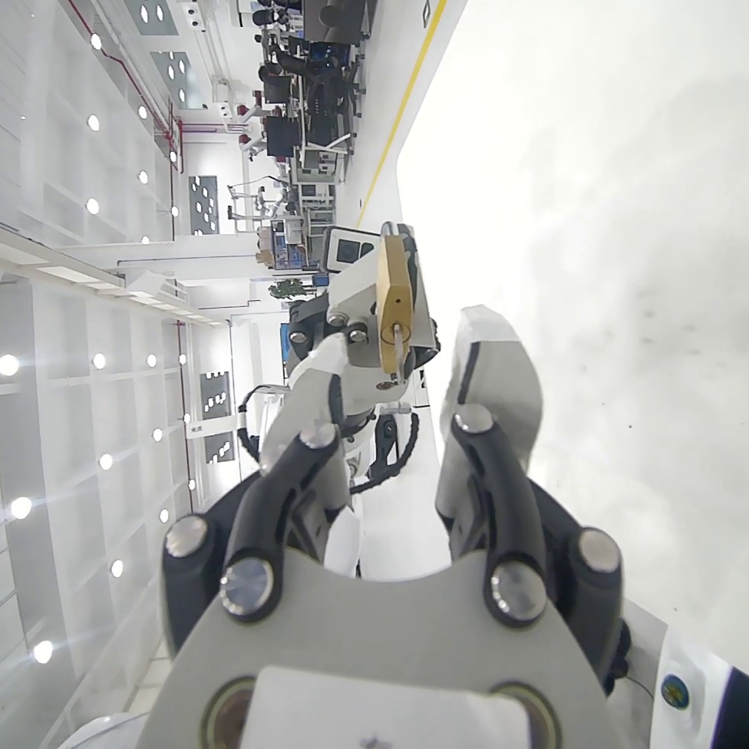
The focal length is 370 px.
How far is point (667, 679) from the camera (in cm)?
53.1
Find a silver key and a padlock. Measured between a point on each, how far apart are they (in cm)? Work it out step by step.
Silver key: at (400, 352), depth ≈ 14.5 cm
Padlock: at (397, 288), depth ≈ 12.7 cm
Gap across the image ≈ 2.3 cm
Depth gap = 14.5 - 12.7 = 1.8 cm
Straight-line distance = sqrt(gap across the image^2 + depth gap^2) = sqrt(2.3^2 + 1.8^2) = 2.9 cm
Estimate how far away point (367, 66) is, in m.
3.859
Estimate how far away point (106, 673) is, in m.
3.630
